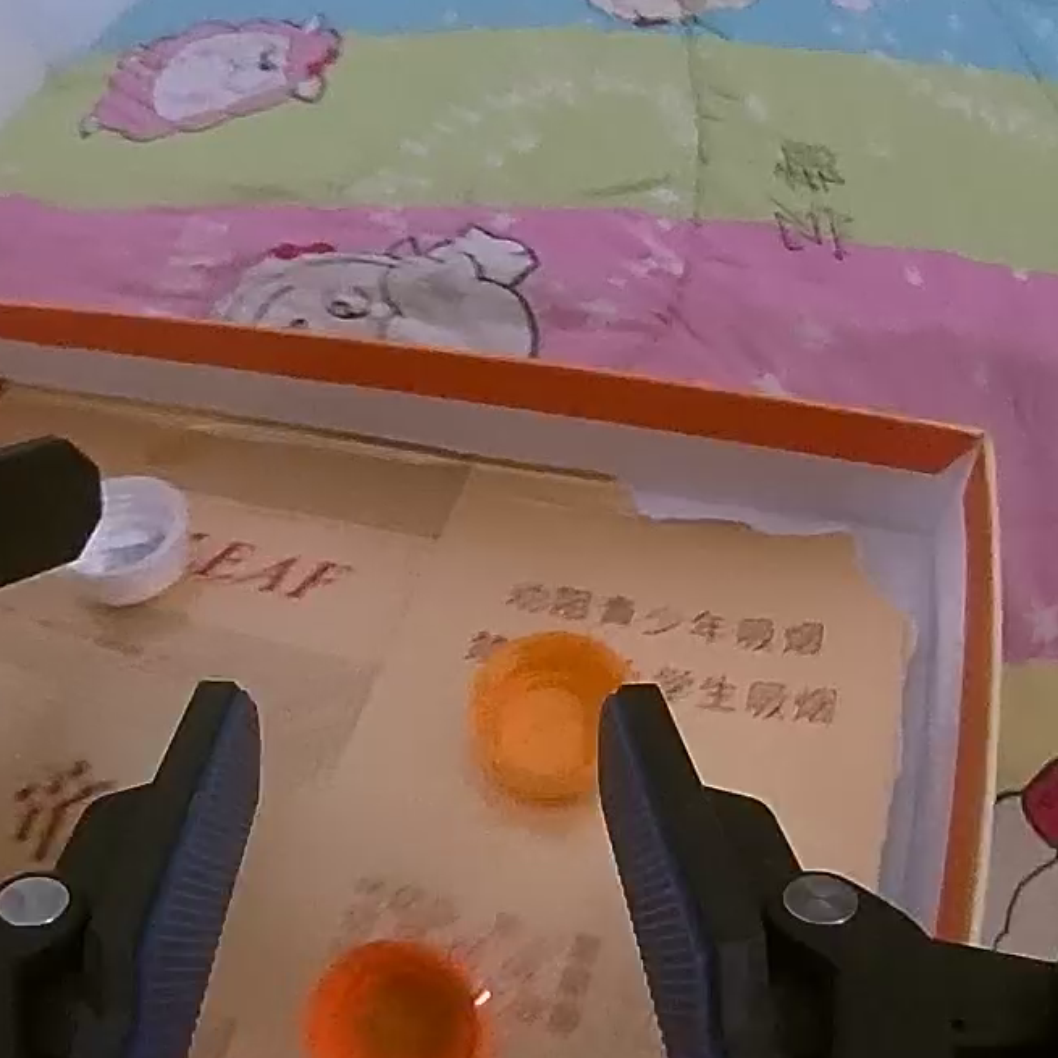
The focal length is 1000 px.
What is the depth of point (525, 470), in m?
0.23
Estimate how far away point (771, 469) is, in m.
0.20
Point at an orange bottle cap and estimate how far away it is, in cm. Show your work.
Pixel: (538, 688)
Endpoints: (513, 794), (567, 632)
Span in the image = sqrt((567 - 513)^2 + (794 - 632)^2) = 171 px
Actual span ≈ 3.2 cm
Distance from the camera = focal length * actual span / span in the image = 1000 * 3.2 / 171 = 18.7 cm
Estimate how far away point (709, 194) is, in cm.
29.0
